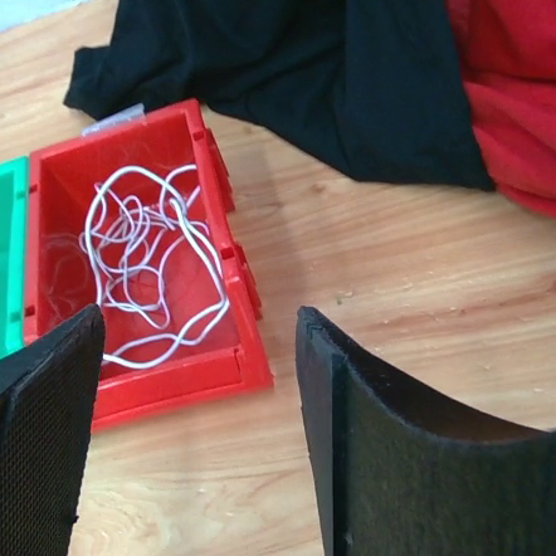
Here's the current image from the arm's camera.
- Measure the sideways offset of the red bin at 195,383 from the jaws.
- left 9 mm
